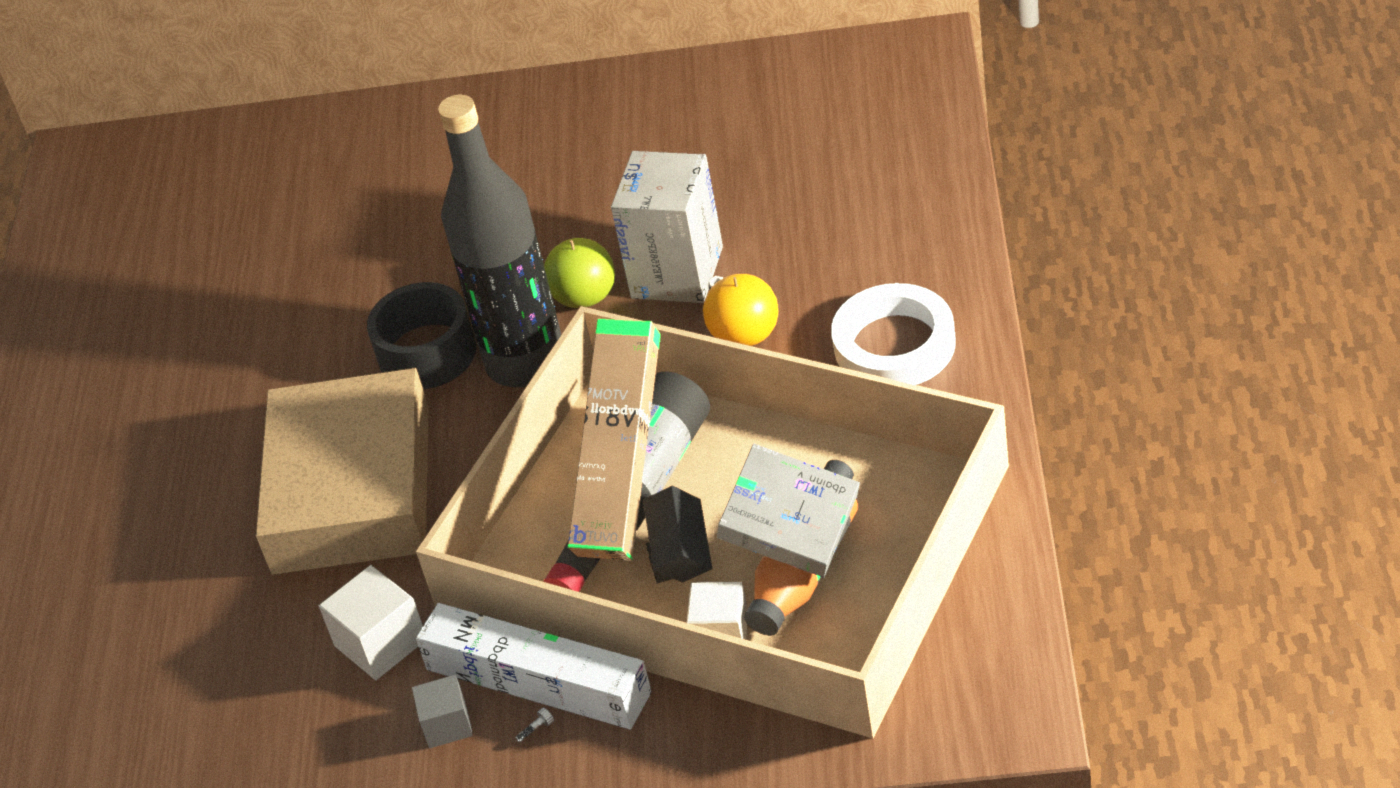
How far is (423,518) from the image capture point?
7.148 ft

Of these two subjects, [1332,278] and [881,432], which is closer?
[881,432]

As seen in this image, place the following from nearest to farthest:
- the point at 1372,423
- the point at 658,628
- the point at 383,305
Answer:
1. the point at 658,628
2. the point at 383,305
3. the point at 1372,423

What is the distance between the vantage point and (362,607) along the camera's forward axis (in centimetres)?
205.9

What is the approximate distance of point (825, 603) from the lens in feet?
6.76

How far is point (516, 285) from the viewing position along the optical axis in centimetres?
220.4

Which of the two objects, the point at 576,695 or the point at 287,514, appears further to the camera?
the point at 287,514

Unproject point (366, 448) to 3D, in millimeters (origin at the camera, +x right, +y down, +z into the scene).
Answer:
(-290, 47, 2189)

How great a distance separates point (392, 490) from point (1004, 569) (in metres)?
0.52

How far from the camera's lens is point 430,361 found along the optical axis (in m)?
2.28

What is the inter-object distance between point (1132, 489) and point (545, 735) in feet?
4.16

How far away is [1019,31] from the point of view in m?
3.73

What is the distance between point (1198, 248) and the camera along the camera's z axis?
11.027 feet

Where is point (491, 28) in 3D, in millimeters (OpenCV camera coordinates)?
(-213, -374, 2577)

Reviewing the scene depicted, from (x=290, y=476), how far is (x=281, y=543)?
0.07 m

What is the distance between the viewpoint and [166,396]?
234.8 cm

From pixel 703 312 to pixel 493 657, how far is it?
41.6 centimetres
